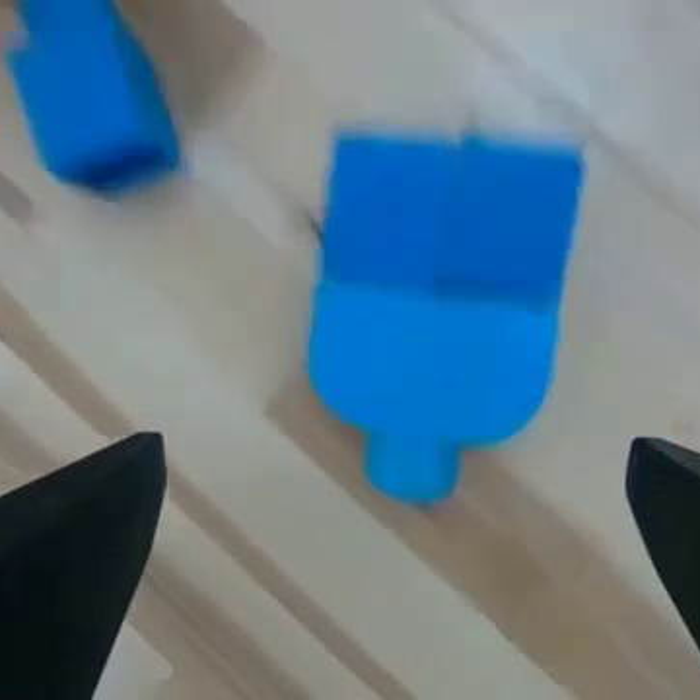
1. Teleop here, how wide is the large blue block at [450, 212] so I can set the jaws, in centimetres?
Just about 6.2 cm.
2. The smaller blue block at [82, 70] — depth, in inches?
Somewhere near 6.8 in.
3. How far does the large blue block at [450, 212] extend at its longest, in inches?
Roughly 3.8 in.
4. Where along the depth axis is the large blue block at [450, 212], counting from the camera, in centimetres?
15.8 cm or so.
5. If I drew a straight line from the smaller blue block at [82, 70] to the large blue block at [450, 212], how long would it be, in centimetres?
Just about 10.9 cm.
